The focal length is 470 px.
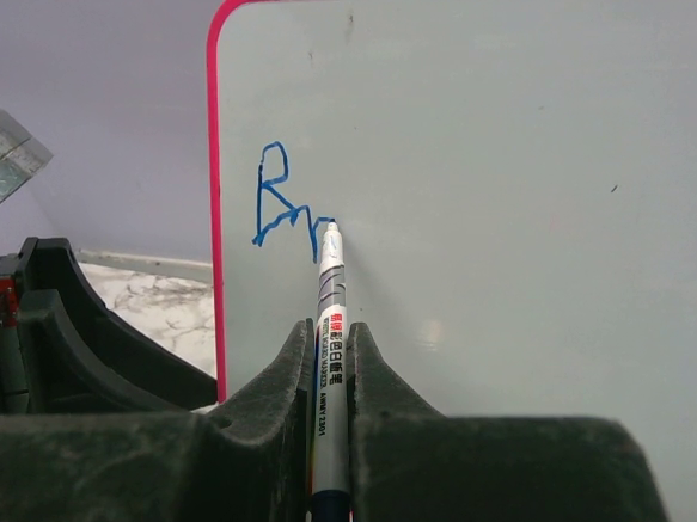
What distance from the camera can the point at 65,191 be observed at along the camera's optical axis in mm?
715

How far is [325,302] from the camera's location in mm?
158

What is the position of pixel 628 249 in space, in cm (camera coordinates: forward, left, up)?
(16.0, -9.7, 0.4)

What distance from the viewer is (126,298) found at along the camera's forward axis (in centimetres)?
67.5

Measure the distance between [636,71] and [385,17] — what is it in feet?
0.29

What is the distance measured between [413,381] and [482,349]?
3.7cm

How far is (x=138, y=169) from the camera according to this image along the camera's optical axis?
632 mm

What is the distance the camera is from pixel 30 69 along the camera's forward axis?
581 mm

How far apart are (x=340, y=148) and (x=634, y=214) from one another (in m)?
0.11

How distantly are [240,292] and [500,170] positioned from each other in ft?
0.46

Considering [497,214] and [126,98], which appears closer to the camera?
[497,214]

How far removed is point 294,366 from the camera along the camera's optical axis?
108 millimetres

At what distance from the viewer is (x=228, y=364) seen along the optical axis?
0.842 feet

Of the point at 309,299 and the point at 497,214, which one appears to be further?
the point at 309,299

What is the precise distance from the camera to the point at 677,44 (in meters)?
0.14

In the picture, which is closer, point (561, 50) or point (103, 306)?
point (561, 50)

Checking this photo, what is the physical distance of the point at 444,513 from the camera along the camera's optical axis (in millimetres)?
31

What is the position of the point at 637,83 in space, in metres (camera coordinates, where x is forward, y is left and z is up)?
(0.147, -0.092, 0.057)

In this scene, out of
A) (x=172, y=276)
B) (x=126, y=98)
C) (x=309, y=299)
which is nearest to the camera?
(x=309, y=299)

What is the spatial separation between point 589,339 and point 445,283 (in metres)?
0.06

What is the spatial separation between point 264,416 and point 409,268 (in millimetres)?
126

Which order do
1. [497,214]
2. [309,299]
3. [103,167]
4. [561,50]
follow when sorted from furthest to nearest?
[103,167]
[309,299]
[497,214]
[561,50]

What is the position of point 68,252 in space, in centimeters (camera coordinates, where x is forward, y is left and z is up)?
(22.4, 13.3, 0.4)
